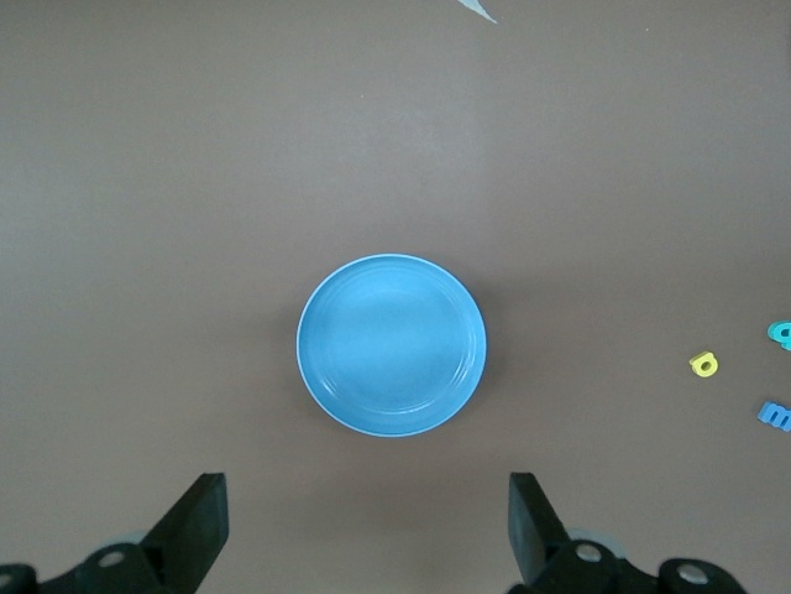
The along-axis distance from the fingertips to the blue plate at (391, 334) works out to 0.351 meters.
